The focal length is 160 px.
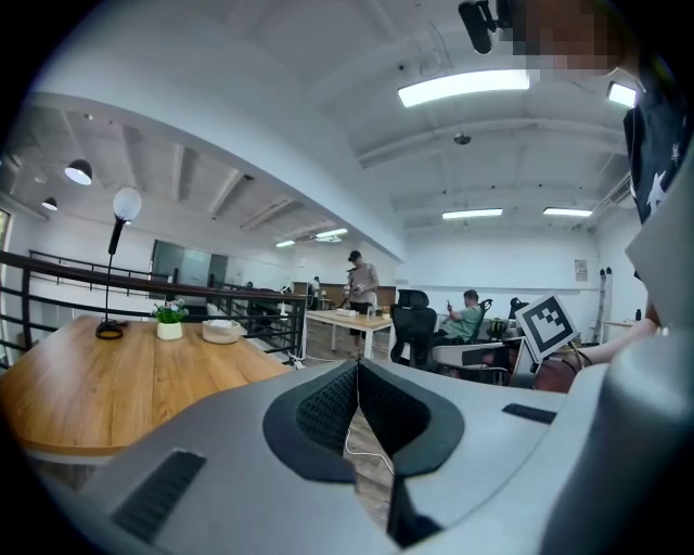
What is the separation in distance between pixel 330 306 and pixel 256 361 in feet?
17.043

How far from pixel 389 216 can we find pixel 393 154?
1527 millimetres

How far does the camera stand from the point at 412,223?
4637 mm

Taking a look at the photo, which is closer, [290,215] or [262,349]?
[262,349]

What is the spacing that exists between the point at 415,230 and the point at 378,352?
3.636 metres

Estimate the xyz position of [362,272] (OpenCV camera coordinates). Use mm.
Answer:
(164, -118, 2806)

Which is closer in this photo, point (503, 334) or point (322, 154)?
point (322, 154)

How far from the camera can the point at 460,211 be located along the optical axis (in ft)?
9.568

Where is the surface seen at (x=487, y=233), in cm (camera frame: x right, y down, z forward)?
(374.6, -128.6, 377.8)

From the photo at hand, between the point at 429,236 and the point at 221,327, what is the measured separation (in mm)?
5120

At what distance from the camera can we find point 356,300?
2.737 metres

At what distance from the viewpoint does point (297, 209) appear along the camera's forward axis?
4.682 metres

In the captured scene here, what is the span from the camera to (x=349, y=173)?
249.5 centimetres

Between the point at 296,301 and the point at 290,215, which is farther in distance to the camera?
the point at 290,215

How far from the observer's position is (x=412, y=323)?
1.516 metres

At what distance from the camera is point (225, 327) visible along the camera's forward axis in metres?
0.692

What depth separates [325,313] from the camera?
7.779ft

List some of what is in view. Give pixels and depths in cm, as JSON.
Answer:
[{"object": "holder", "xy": [222, 331], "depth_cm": 68.1}]
